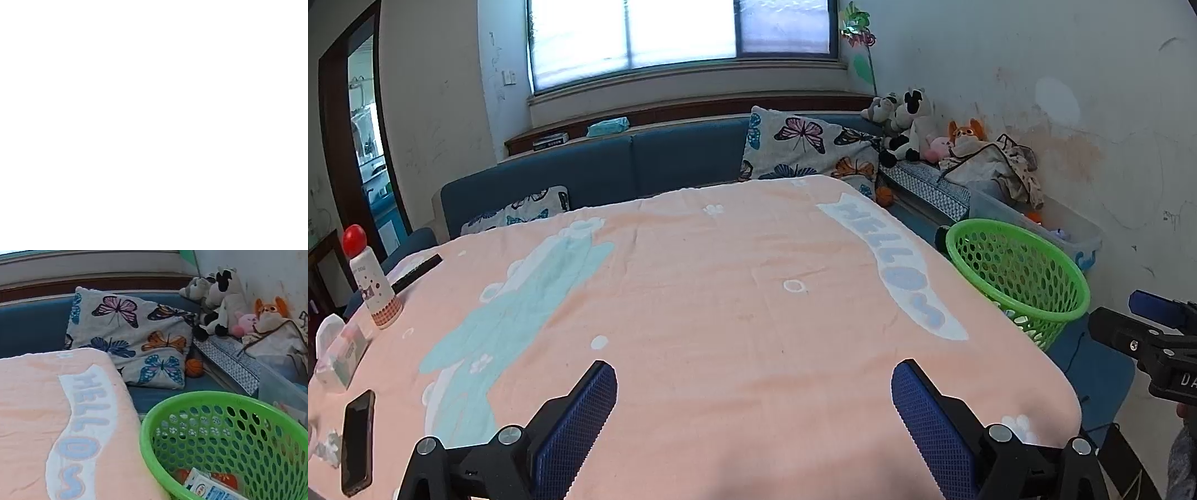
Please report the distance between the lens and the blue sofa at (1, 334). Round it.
roughly 1.3 m
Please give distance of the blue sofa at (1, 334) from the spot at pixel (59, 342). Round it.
roughly 0.3 m
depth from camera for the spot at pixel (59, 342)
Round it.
roughly 1.4 m
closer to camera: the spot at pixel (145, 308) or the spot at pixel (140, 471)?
the spot at pixel (140, 471)
